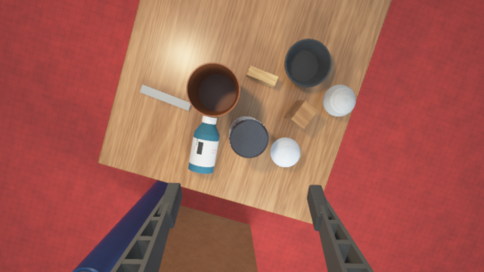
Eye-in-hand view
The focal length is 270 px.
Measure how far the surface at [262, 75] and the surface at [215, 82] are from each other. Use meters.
0.102
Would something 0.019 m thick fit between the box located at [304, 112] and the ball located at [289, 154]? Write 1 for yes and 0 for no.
1
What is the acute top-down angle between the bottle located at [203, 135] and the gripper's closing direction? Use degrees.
80
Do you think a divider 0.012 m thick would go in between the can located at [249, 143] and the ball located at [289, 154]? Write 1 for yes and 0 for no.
1
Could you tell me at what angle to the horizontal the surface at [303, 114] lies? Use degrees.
0
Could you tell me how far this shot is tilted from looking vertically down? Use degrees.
8
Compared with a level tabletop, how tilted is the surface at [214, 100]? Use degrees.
0
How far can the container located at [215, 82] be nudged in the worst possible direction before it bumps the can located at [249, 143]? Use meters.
0.026
